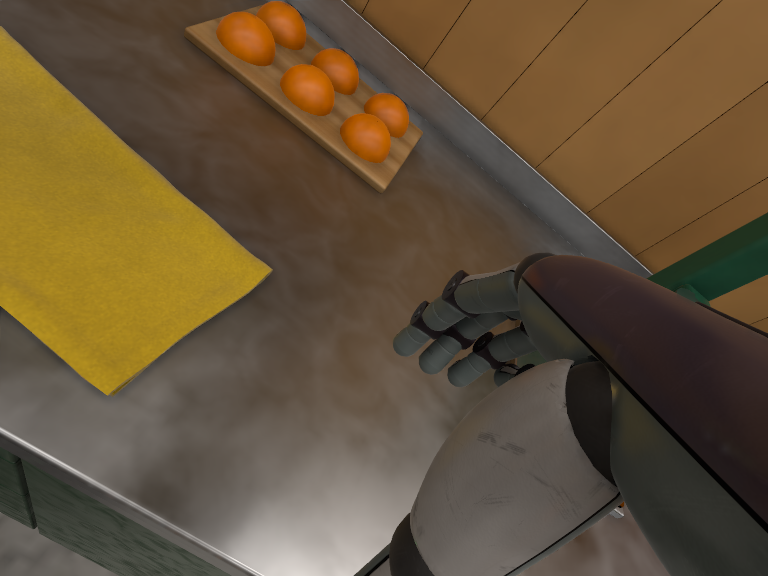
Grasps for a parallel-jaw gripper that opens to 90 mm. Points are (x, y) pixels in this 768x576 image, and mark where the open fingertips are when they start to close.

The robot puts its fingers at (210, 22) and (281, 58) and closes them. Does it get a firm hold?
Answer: Yes

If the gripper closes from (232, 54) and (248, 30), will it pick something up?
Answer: Yes

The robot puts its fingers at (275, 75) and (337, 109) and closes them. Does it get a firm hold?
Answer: Yes

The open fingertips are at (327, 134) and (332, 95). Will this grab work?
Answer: No

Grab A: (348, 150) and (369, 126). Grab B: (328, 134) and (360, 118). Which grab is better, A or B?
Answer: A

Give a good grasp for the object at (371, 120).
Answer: [[346, 114], [376, 165]]

